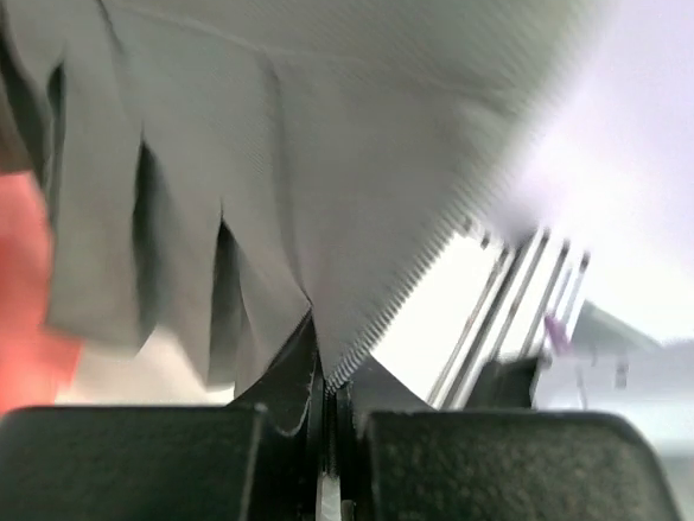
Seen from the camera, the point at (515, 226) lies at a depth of 63.5cm.
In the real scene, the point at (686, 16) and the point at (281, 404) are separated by 49.8cm, point to point.
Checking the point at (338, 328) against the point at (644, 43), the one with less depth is the point at (338, 328).
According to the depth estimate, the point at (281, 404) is 8.1cm from the camera.
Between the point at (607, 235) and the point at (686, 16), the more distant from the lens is the point at (607, 235).
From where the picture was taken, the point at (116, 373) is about 42.7cm away.
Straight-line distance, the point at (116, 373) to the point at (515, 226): 51.6cm.
